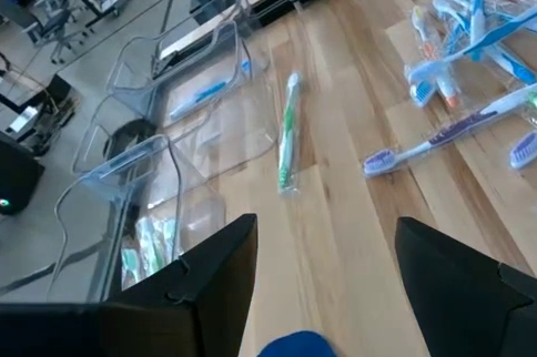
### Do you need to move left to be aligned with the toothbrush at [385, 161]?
No.

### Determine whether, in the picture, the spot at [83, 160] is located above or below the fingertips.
Above.

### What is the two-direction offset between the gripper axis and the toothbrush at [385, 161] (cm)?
7.2 cm right / 4.8 cm down.

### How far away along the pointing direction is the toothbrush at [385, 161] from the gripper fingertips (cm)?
22.9 cm.

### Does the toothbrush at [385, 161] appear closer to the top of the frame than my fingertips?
Yes.

